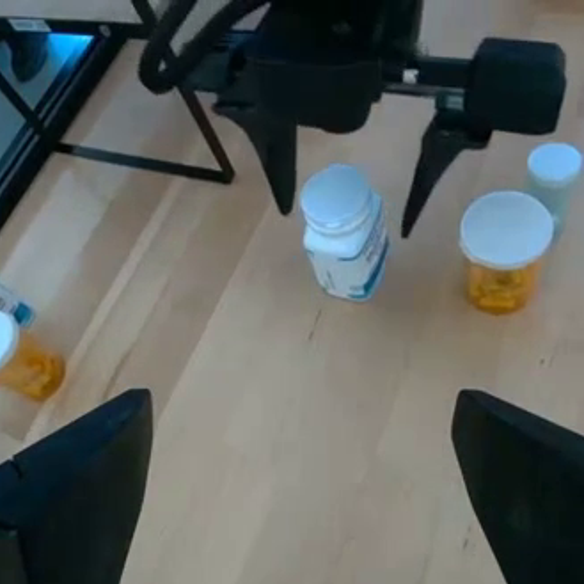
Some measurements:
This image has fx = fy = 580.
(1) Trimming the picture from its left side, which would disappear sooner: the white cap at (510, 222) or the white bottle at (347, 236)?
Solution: The white bottle.
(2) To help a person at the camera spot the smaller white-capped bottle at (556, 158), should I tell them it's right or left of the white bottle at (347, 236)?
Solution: Right.
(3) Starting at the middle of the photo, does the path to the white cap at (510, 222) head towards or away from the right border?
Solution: Towards.
